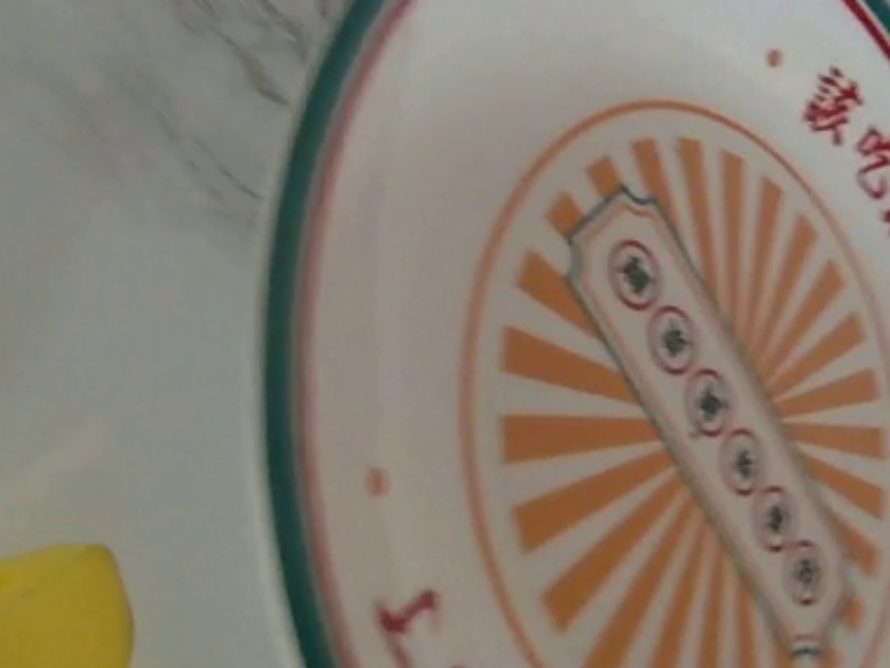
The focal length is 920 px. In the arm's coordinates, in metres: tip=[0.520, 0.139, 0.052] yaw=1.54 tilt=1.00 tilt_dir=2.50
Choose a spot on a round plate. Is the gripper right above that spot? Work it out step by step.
Round plate: pixel (652, 423)
Spot straight below the gripper: (350, 586)
Gap right in the image: about 0.058 m
Gap up in the image: about 0.028 m
Image right, in the arm's axes = (cos(yaw), sin(yaw)) = (cos(1.54), sin(1.54)) = (0.031, 1.000)
Image up, in the arm's axes = (-sin(yaw), cos(yaw)) = (-1.000, 0.031)
Move = gap right * image right + gap up * image up = 0.058 * (0.031, 1.000) + 0.028 * (-1.000, 0.031) = (-0.026, 0.059) m
New position = tip + move = (0.520, 0.139) + (-0.026, 0.059) = (0.494, 0.198) m
Length of the move = sqrt((-0.026)^2 + 0.059^2) = 0.064 m
Lined up (within 0.02 m)? 0.064 >= 0.02, so no
